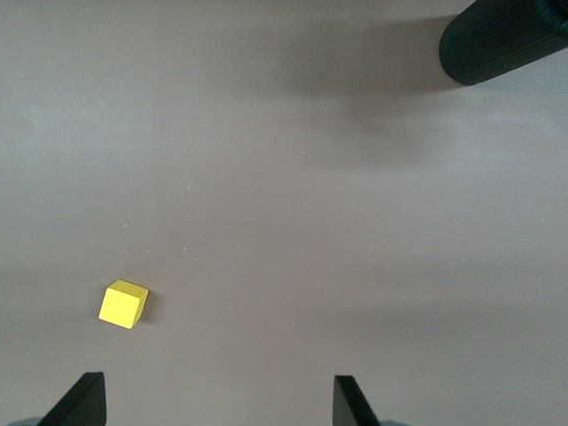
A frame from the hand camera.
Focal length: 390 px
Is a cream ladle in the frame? Nope.
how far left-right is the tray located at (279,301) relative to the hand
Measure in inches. I don't see any tray in this image.
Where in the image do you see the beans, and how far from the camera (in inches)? I'd need a view that shows the beans, and this one doesn't.
